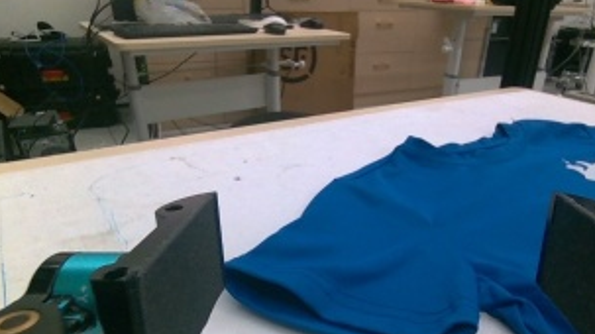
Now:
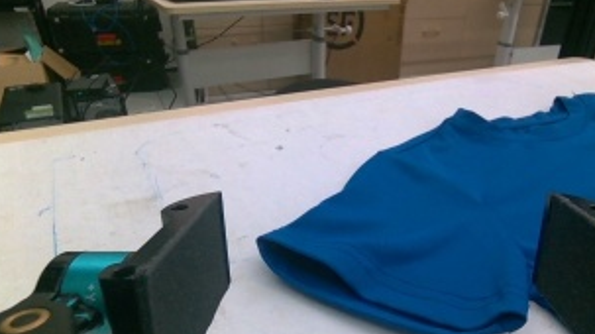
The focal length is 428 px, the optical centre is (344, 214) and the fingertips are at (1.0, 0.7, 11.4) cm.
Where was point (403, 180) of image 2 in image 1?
[358, 205]
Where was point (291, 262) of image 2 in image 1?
[253, 288]
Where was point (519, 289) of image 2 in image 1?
[470, 302]
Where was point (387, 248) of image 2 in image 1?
[345, 270]
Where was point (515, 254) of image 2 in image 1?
[466, 270]
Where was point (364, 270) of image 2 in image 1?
[324, 292]
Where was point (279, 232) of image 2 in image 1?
[240, 260]
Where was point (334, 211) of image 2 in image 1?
[293, 237]
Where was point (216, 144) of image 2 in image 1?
[174, 177]
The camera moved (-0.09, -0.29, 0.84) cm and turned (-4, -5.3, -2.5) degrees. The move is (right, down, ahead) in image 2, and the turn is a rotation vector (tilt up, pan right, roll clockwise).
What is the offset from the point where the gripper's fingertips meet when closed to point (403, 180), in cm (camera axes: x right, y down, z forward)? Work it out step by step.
In image 1: (358, 205)
Lens distortion: small
Corrected for the turn = (358, 205) rotated by (4, 5.3, 2.5) degrees = (399, 176)
Disparity in x = 399 - 403 = -4 px, too small to triangulate
Depth ≈ 27.3 cm
Right of the camera = (x - centre x) × depth / focal length = (403 - 344) × 27.3 / 428 = 3.8 cm
Down from the camera = (y - centre y) × depth / focal length = (180 - 214) × 27.3 / 428 = -2.2 cm
Offset = (right, down, depth) - fingertips = (3.8, -2.2, 27.3) - (1.0, 0.7, 11.4) = (2.8, -2.9, 15.9) cm
Between the fingers? no
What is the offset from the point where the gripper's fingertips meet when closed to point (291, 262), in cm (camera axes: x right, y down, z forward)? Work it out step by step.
In image 1: (253, 288)
Lens distortion: small
Corrected for the turn = (253, 288) rotated by (4, 5.3, 2.5) degrees = (292, 254)
Disparity in y = 254 - 262 = -8 px, too small to triangulate
Depth ≈ 19.0 cm
Right of the camera = (x - centre x) × depth / focal length = (291 - 344) × 19.0 / 428 = -2.4 cm
Down from the camera = (y - centre y) × depth / focal length = (262 - 214) × 19.0 / 428 = 2.1 cm
Offset = (right, down, depth) - fingertips = (-2.4, 2.1, 19.0) - (1.0, 0.7, 11.4) = (-3.4, 1.4, 7.6) cm
Between the fingers? no
